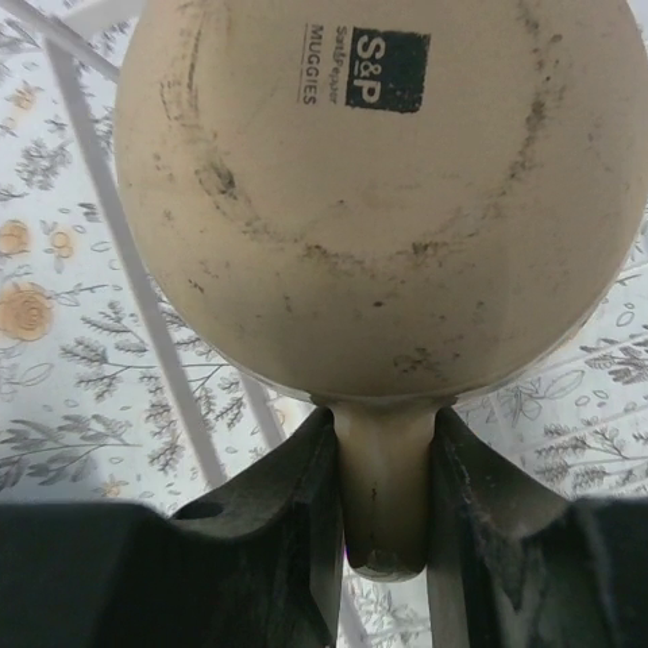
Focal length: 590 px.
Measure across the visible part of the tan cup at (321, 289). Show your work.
Physical size: about 6.9 cm
Endpoints: (164, 289), (605, 289)
Apparent size = 605 - 164 = 441 px
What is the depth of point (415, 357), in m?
0.089
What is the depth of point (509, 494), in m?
0.081
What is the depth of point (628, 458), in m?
0.268
